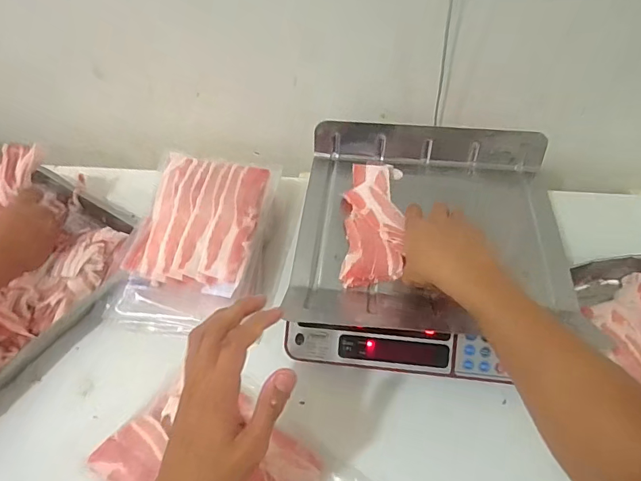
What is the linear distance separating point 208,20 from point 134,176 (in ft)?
1.034

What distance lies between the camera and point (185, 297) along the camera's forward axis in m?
0.595

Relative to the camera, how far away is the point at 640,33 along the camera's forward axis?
0.673m

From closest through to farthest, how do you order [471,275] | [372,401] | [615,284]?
[471,275]
[372,401]
[615,284]

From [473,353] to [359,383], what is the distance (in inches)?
5.88

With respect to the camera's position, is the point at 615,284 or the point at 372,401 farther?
the point at 615,284

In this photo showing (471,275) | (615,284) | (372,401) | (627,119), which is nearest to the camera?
(471,275)

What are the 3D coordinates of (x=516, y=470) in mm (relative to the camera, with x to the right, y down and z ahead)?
(224, 262, 490)

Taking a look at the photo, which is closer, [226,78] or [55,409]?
[55,409]

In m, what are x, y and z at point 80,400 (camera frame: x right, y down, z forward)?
(-0.309, 0.206, 0.554)

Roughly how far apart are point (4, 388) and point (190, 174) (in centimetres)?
37.2

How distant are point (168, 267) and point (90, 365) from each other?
0.163 meters

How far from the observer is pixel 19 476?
521 millimetres

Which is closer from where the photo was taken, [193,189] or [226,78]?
[193,189]

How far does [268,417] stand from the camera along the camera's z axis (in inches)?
13.22

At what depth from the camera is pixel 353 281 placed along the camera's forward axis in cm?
53.6

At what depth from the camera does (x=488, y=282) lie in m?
0.388

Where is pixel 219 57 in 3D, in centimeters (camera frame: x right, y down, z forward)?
(-19.0, -34.5, 80.9)

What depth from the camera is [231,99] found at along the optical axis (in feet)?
2.746

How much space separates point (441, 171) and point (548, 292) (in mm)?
236

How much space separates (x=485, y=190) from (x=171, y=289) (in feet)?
1.553

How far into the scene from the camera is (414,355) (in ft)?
1.785

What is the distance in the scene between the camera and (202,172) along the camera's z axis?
65.7 cm
